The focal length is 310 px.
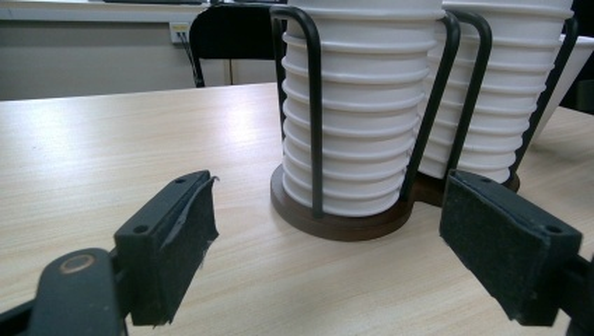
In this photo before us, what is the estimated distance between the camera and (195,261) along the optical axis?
0.276 feet

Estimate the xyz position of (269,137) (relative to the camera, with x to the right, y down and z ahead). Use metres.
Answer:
(-0.030, -0.033, 0.331)

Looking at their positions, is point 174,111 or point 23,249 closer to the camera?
point 23,249

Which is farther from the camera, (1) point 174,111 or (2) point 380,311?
(1) point 174,111

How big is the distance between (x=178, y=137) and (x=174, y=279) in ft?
0.900

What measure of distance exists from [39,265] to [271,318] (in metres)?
0.133

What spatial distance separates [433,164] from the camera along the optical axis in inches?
8.92

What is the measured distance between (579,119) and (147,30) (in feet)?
4.869

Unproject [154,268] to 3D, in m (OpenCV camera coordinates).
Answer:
(-0.030, 0.021, 0.064)

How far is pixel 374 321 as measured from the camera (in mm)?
146

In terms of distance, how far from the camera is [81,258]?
6.3 cm

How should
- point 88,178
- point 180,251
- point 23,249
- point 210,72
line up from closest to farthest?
point 180,251
point 23,249
point 88,178
point 210,72

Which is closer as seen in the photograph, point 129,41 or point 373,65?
point 373,65

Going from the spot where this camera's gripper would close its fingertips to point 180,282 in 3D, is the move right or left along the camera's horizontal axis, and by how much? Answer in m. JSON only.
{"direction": "left", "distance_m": 0.039}

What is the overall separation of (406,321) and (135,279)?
0.130 metres

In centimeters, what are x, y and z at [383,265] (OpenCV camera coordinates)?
(5.0, 5.7, 17.7)

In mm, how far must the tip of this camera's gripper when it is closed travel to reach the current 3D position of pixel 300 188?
88

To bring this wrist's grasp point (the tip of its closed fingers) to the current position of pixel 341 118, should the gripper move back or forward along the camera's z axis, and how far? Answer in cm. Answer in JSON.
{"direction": "forward", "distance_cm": 5.1}

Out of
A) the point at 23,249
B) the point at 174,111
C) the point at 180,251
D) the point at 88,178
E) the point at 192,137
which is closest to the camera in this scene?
the point at 180,251

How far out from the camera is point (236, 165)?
27.4 centimetres

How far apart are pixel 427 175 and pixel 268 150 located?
14.9cm

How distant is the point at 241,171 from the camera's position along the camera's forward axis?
266 mm

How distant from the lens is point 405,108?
0.543 feet

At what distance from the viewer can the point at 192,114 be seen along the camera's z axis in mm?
388

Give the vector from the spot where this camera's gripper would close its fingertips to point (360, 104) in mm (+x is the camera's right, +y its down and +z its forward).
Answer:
(23, -41, 44)

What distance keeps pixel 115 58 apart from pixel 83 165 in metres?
1.313

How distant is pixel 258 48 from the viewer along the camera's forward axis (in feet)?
3.303
